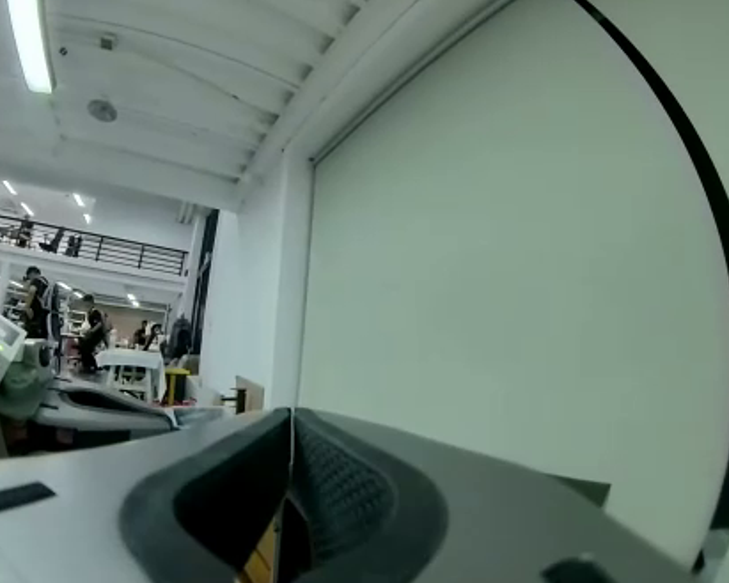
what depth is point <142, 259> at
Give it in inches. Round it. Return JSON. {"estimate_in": 197}
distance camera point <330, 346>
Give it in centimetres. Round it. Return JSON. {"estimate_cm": 143}
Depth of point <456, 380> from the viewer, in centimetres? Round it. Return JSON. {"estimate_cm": 91}
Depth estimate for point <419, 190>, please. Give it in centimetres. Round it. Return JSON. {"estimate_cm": 114}
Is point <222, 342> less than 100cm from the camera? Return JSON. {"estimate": false}
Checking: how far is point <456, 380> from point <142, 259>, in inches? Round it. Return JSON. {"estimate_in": 277}
